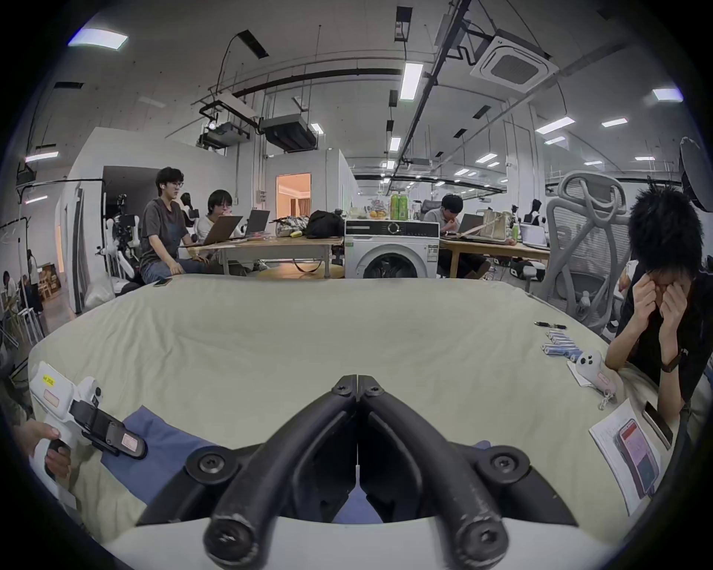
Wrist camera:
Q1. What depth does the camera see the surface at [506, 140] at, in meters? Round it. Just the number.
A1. 4.35

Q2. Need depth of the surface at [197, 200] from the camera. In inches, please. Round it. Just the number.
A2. 153

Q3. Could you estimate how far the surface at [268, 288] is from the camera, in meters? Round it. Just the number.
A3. 0.83

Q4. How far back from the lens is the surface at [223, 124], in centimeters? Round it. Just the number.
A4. 351

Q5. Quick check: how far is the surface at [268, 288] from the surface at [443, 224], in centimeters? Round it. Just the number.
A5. 185

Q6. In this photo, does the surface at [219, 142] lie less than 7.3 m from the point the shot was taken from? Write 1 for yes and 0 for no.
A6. 1

